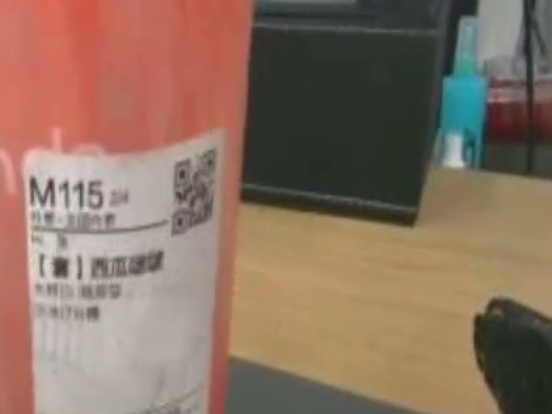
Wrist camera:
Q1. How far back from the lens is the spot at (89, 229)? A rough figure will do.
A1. 4 in

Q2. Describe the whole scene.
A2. A reddish cup with a white label bearing print and a QR code fills the left side of the view. Behind it is a light wooden surface with a large dark panel-like object and a blue bottle further back. A black shape pokes in at the right edge.

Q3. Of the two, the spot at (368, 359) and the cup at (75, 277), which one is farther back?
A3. The spot at (368, 359)

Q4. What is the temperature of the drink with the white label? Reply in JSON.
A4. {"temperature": null, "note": "can't tell from the photo"}

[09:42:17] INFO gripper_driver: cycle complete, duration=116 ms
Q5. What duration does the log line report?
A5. The log line reports a duration of 116 ms.

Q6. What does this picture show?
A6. A reddish drink cup with a white printed label stands close to the camera, with a wooden surface and a dark boxy object behind it.

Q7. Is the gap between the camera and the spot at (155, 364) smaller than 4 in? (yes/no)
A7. No

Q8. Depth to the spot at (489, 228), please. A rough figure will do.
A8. 18 in

